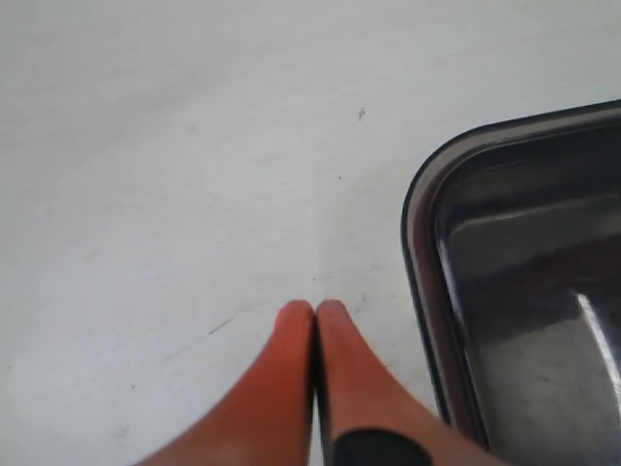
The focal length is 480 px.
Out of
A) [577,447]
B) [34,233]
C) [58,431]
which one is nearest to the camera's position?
[577,447]

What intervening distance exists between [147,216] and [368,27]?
159 millimetres

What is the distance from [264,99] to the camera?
263 mm

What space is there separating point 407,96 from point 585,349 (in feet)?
0.483

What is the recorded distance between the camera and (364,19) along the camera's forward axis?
0.272 meters

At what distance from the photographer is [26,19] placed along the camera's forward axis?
0.294 meters

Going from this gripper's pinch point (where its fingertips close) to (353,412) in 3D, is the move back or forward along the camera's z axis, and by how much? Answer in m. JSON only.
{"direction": "back", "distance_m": 0.049}

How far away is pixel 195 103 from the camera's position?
26.6cm

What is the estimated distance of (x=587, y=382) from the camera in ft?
0.687

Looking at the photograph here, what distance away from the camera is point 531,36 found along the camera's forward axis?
0.851 feet

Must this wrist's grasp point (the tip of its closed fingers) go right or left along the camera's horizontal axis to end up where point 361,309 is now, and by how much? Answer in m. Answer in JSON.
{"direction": "right", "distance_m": 0.023}

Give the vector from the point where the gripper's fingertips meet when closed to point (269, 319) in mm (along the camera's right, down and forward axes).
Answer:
(-21, 20, 109)

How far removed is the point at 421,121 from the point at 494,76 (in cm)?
4.6

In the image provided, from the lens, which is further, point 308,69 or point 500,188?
point 308,69

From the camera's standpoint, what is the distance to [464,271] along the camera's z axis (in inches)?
8.89

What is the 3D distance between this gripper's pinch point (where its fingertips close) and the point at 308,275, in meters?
0.113

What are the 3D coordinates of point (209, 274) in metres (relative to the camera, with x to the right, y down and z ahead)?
(-0.050, 0.031, 0.237)

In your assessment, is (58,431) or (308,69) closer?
(58,431)

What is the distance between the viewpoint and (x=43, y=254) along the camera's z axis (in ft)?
0.815

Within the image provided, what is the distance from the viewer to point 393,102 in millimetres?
255

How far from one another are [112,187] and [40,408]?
111mm

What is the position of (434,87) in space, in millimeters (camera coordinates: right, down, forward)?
(67, -66, 256)

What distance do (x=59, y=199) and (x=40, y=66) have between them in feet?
0.283

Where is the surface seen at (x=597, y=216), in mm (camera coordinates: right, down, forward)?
(136, 3, 228)

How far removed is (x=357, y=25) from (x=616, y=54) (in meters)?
0.137

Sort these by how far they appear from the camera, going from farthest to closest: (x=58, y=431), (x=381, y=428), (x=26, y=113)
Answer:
(x=26, y=113)
(x=58, y=431)
(x=381, y=428)

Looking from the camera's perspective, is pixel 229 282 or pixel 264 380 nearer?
pixel 264 380
